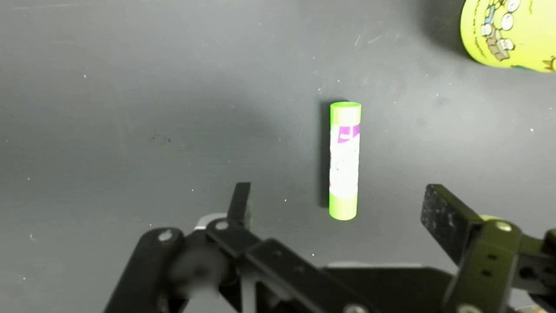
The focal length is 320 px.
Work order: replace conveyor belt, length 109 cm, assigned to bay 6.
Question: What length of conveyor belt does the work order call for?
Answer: The work order calls for a conveyor belt 109 cm long.

Question: how long the white label at <345, 174> is?
Answer: 2.6 in or so.

Question: Looking at the white label at <345, 174>, how wide is it?
Answer: Probably around 1.0 in.

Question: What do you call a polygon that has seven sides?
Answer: A polygon with seven sides is called a heptagon.

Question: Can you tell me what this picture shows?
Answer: A black gripper reaches over a dark grey surface where a small green and white tube lies near a yellow object with cartoon drawings.

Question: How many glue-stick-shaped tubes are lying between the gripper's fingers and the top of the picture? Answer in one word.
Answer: One

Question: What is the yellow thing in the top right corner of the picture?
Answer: It is a bright yellow, rounded object with cartoon-style drawings on it, only partly in view.

